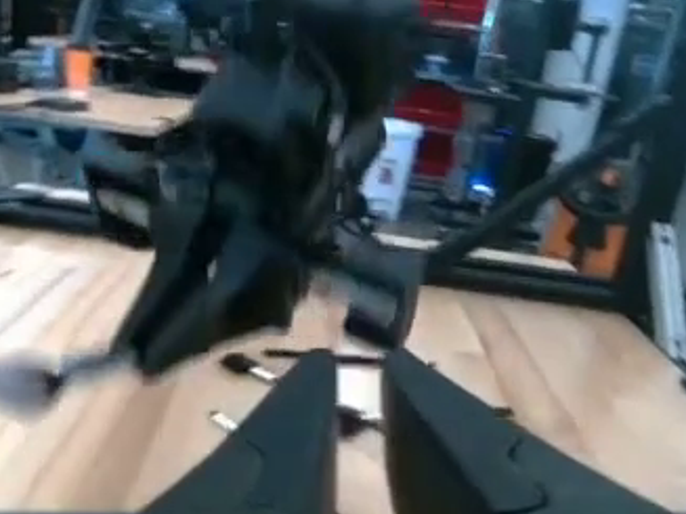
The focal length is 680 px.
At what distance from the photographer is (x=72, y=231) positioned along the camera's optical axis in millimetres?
738

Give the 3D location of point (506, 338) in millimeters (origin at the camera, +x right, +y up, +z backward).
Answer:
(155, -78, -659)

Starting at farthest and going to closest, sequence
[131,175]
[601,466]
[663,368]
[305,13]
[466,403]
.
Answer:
1. [663,368]
2. [601,466]
3. [131,175]
4. [305,13]
5. [466,403]

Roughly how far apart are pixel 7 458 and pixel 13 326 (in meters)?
0.171

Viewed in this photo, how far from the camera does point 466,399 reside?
0.086 metres

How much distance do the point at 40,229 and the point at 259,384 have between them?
1.249 ft

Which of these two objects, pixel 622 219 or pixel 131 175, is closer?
pixel 131 175

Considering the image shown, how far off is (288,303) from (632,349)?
0.483 m

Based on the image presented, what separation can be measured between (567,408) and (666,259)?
278mm

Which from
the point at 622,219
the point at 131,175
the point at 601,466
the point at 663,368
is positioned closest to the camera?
the point at 131,175

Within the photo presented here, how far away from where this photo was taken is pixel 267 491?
2.44 inches

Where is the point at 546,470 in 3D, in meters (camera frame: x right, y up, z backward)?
(0.020, -0.021, -0.067)

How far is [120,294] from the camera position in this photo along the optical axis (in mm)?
605

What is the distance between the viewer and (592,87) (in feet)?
12.907

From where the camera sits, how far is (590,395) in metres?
0.574

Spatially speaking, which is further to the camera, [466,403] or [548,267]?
[548,267]

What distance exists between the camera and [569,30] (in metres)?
4.111

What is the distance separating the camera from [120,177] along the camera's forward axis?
0.331 metres

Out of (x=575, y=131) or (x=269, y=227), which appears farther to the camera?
(x=575, y=131)

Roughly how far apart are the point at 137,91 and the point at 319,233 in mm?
2380

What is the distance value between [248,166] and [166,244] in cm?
5.3

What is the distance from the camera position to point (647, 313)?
754 millimetres

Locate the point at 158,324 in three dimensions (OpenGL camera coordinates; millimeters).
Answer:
(-83, -30, -299)
